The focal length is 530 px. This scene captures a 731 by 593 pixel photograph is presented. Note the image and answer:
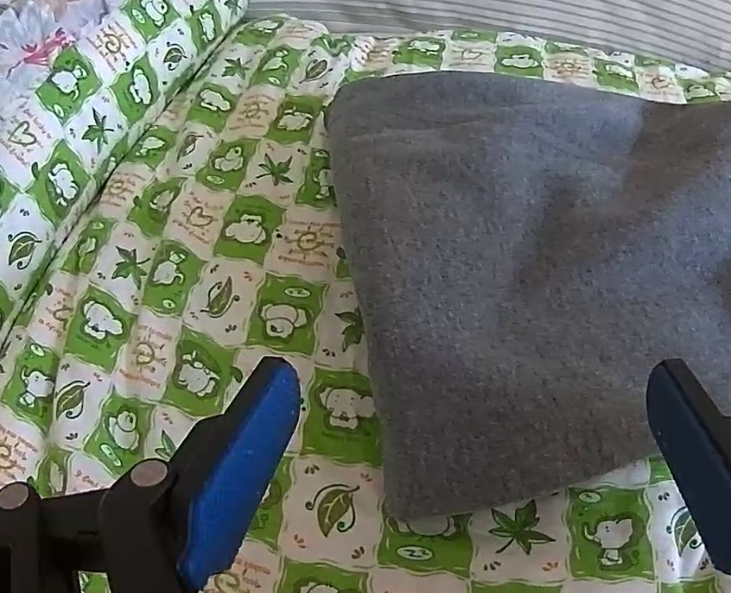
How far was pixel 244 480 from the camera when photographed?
9.5 centimetres

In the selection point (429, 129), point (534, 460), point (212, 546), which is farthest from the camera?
point (429, 129)

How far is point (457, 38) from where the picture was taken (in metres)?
0.39

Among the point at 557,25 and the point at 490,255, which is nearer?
the point at 490,255

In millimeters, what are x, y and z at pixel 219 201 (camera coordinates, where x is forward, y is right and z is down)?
(316, -91, -55)

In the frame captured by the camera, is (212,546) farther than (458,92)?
No

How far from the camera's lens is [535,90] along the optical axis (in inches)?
10.54

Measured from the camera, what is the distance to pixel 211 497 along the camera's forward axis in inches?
3.22

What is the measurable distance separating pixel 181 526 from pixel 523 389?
14.4cm

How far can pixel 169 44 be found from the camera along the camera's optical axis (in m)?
0.35

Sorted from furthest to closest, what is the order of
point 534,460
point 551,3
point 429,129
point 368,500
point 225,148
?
point 551,3, point 225,148, point 429,129, point 368,500, point 534,460

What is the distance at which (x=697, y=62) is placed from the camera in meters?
0.41

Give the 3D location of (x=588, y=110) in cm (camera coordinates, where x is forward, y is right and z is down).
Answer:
(26.0, 12.1, -10.1)

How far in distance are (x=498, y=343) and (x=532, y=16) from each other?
1.203 ft

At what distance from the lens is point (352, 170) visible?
0.25 metres

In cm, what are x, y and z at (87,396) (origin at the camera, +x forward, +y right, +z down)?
(24.8, -14.6, 5.5)

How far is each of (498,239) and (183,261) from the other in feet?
0.58

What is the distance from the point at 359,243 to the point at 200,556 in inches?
6.72

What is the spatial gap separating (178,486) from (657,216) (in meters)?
0.23

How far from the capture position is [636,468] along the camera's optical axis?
8.15 inches

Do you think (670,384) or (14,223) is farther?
(14,223)

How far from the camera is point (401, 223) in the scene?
0.745ft

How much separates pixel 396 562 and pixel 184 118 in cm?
31.7
